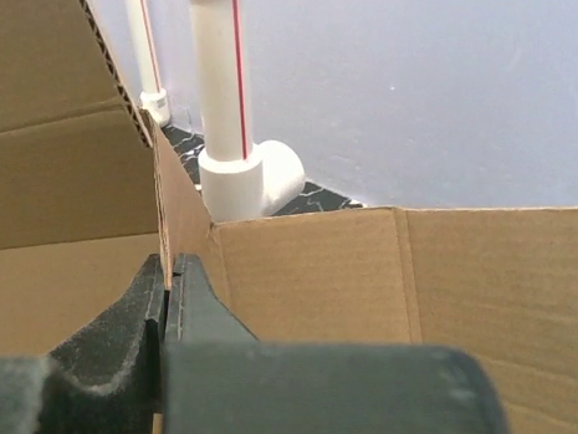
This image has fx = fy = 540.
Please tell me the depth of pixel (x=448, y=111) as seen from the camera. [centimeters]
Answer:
45.0
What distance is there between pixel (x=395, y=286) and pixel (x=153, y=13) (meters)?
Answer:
0.554
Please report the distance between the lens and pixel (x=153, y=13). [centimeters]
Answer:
62.0
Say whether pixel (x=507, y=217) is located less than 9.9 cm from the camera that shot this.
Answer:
no
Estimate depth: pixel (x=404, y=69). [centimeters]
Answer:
45.6
